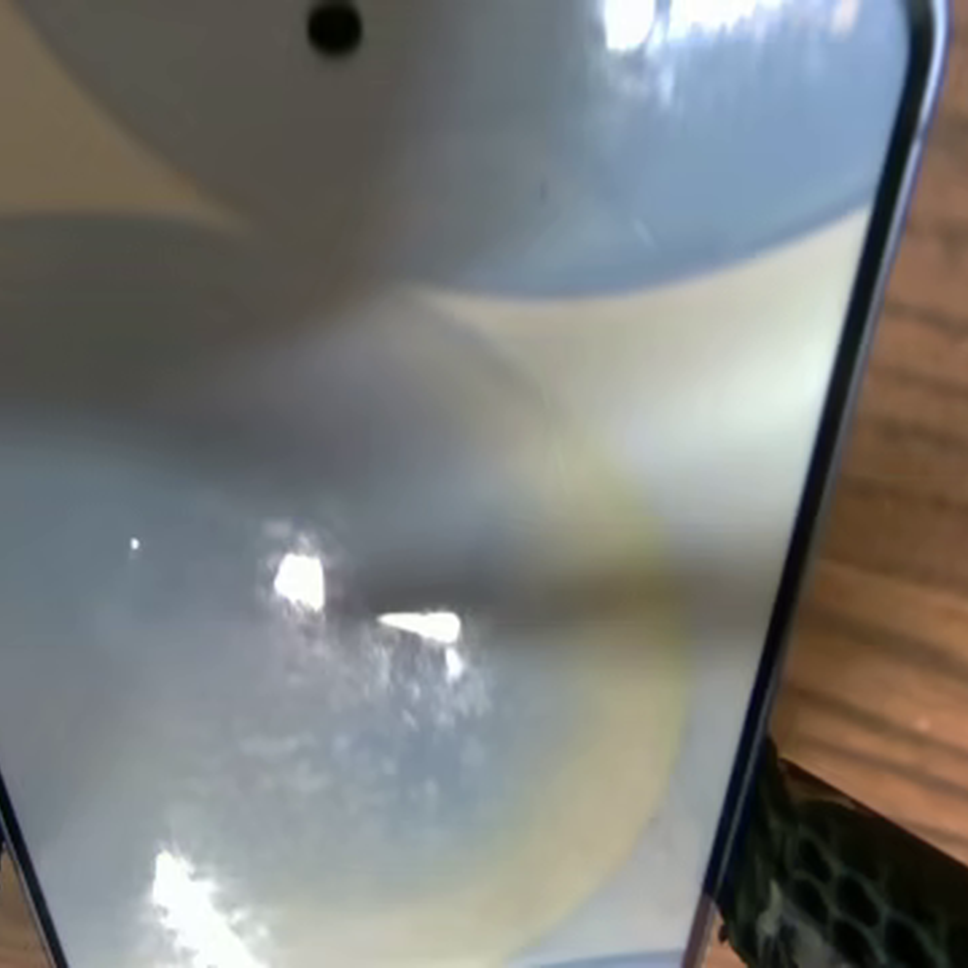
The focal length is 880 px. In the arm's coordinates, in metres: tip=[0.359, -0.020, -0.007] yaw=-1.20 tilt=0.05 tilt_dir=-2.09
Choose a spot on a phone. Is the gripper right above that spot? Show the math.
Phone: at (348, 299)
Spot straight below the gripper: (362, 794)
Error right in the image: about -0.001 m
Error up in the image: about 0.055 m
Image right, in the arm's axes = (cos(yaw), sin(yaw)) = (cos(-1.20), sin(-1.20)) = (0.362, -0.932)
Image up, in the arm's axes = (-sin(yaw), cos(yaw)) = (0.932, 0.362)
Move = error right * image right + error up * image up = -0.001 * (0.362, -0.932) + 0.055 * (0.932, 0.362) = (0.051, 0.021) m
New position = tip + move = (0.359, -0.020) + (0.051, 0.021) = (0.410, 0.001) m
Distance to move = sqrt(0.051^2 + 0.021^2) = 0.055 m
Lined up (within 0.02 m)? 0.055 >= 0.02, so no
